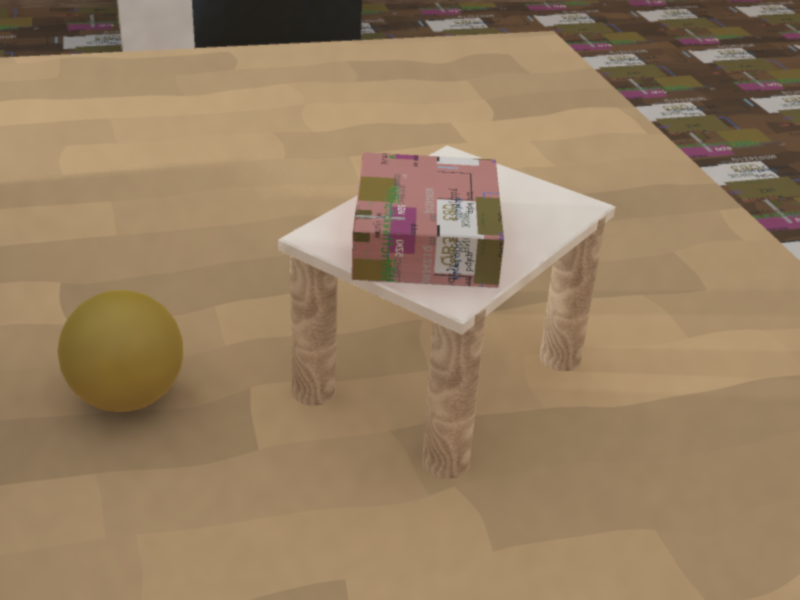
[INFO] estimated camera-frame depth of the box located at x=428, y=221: 0.525 metres
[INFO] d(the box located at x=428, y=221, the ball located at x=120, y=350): 0.175 metres
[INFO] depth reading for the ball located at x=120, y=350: 0.559 metres
